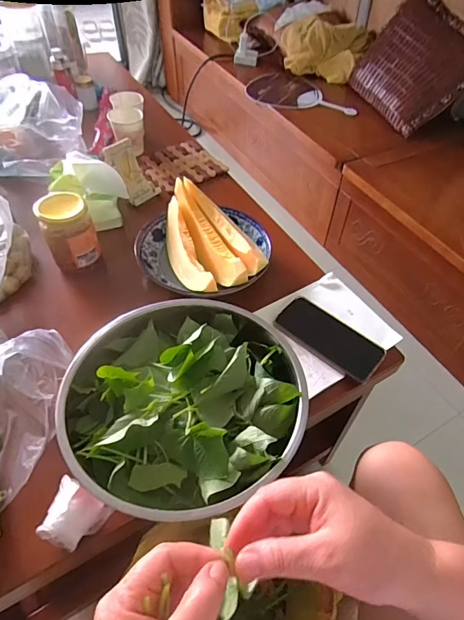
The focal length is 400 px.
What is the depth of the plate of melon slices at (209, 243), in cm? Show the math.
Opposite edges: (171, 197), (264, 272)
True size ≈ 20.2 cm
Apparent size = √((264 − 171)² + (272 − 197)²) = 119 px
Distance = focal length × true size / apparent size = 400 × 20.2 / 119 = 67.9 cm
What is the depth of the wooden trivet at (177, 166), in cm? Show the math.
Opposite edges: (139, 160), (227, 172)
True size ≈ 19.6 cm
Apparent size = √((227 − 139)² + (172 − 160)²) = 89 px
Distance = focal length × true size / apparent size = 400 × 19.6 / 89 = 88.1 cm
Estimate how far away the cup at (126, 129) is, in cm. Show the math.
Opposite edges: (136, 108), (136, 156)
True size ≈ 10.5 cm
Apparent size = 156 − 108 = 48 px
Distance = focal length × true size / apparent size = 400 × 10.5 / 48 = 87.5 cm
